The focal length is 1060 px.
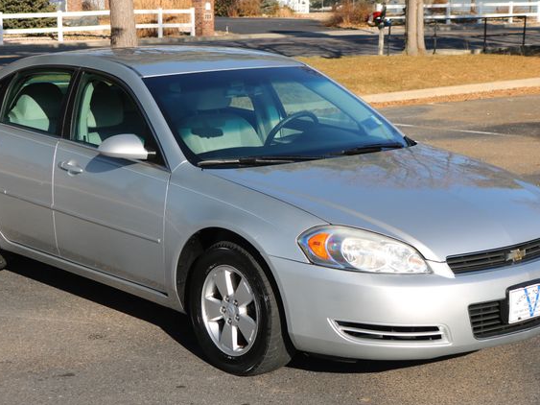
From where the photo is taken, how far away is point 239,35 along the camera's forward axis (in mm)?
41738

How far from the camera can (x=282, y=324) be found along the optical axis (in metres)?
5.18

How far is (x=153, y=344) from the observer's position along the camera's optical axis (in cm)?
595

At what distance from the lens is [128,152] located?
5.80m

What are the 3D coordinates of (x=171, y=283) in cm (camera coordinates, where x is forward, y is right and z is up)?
(572, -54, -44)

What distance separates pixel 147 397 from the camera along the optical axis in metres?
5.11

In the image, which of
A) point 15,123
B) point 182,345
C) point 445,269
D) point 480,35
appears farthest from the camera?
point 480,35

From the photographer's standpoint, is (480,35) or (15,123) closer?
(15,123)

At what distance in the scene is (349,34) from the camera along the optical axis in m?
45.2

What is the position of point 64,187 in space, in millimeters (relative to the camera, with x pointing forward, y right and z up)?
(6370, -1242, 90)

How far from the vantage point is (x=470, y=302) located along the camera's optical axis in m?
4.95

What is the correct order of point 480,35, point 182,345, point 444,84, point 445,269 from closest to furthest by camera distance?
point 445,269, point 182,345, point 444,84, point 480,35

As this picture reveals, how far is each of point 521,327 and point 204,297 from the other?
160 cm

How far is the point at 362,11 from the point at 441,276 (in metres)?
49.4

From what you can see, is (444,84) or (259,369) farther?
(444,84)

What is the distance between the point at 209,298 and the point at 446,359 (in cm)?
132

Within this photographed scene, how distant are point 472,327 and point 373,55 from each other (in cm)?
2662

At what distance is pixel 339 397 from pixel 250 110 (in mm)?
1972

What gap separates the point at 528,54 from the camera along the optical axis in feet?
97.8

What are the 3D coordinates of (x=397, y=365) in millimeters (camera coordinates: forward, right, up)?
(5583, 670, -855)

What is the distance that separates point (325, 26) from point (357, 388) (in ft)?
156

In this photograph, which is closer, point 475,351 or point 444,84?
point 475,351

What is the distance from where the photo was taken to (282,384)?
5.30 m
